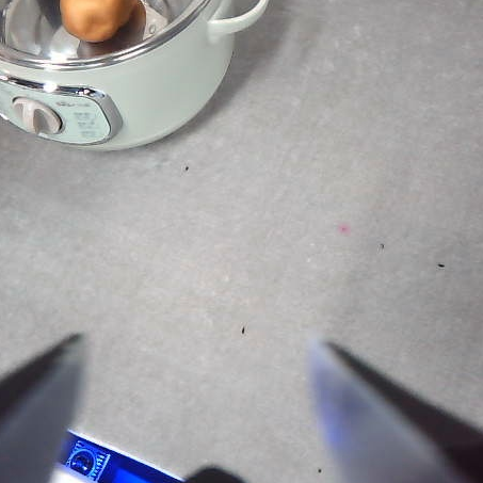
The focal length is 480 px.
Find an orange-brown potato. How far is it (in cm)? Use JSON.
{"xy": [92, 19], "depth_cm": 39.7}
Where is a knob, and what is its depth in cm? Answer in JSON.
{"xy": [39, 117], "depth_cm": 38.4}
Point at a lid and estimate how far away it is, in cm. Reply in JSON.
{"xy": [20, 30], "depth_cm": 44.7}
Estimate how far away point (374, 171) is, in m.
0.464
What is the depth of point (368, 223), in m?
0.448
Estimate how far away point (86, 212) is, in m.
0.459
